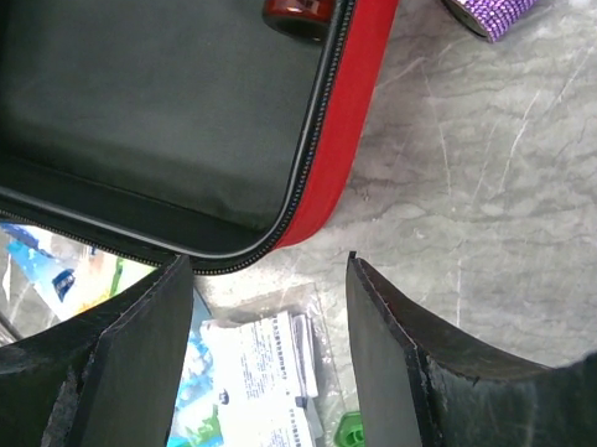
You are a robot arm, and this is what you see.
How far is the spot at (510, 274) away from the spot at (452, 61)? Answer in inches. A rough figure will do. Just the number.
4
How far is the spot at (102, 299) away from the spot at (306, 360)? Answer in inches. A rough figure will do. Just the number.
5
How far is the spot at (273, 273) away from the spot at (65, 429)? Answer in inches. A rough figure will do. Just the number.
8
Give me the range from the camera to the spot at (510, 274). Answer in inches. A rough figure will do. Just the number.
9
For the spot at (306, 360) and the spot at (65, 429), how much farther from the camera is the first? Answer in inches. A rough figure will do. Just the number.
8
